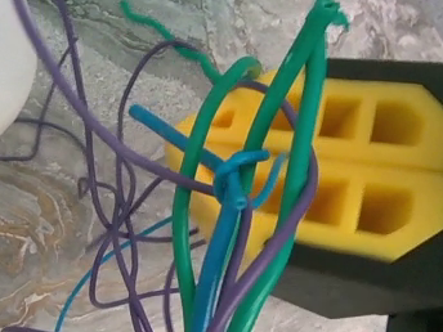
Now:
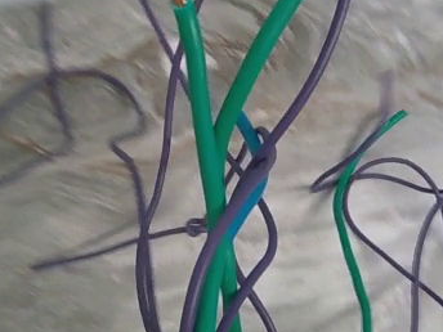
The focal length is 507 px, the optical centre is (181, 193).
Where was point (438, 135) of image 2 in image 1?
hidden
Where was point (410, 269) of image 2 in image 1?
out of view
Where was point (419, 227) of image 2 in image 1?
out of view
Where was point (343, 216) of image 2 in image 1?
out of view
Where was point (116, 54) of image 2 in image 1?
out of view
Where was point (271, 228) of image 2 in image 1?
out of view
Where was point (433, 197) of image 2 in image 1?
out of view
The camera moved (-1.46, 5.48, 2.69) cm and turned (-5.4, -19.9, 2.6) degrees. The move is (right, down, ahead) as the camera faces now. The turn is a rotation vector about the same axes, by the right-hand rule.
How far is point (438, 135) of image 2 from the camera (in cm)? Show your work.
Same point in image 1: hidden, so can't triangulate
Depth ≈ 21.4 cm
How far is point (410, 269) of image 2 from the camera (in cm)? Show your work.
Same point in image 1: out of view, so can't triangulate
Depth ≈ 19.0 cm
